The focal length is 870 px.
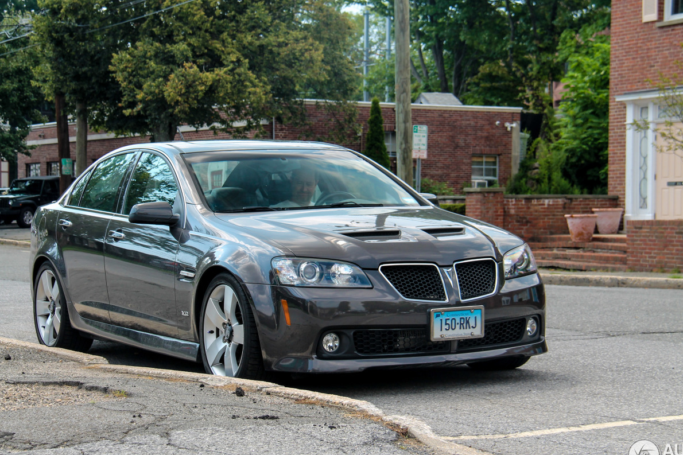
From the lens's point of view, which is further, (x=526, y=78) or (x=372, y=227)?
(x=526, y=78)

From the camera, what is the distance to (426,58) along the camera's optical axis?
203 feet

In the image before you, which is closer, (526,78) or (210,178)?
(210,178)

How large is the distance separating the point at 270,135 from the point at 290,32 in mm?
5179

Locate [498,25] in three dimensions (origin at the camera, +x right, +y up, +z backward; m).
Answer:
(8.15, 10.48, -45.30)

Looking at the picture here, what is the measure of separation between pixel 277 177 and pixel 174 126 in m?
23.5

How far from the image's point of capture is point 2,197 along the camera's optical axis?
34027 millimetres

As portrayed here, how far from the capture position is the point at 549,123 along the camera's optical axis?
3664cm

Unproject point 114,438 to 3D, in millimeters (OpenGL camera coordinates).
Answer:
(-991, -919, -3808)

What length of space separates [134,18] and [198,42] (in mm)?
2636

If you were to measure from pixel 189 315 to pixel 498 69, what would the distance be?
138 ft

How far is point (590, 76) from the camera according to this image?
85.0 feet

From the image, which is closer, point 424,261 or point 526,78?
point 424,261

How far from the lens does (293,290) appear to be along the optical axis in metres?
5.00

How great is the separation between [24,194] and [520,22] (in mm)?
25441

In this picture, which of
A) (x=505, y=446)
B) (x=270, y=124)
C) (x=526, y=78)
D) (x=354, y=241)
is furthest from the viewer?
(x=526, y=78)

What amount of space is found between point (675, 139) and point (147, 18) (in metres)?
18.0

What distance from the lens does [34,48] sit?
117ft

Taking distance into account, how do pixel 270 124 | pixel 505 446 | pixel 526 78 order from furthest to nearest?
1. pixel 526 78
2. pixel 270 124
3. pixel 505 446

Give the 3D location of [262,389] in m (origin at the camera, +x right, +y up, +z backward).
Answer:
(-0.43, -0.87, -4.70)

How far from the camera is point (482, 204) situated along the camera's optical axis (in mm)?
18866

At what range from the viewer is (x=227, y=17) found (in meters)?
28.7

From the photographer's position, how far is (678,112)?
17.6m
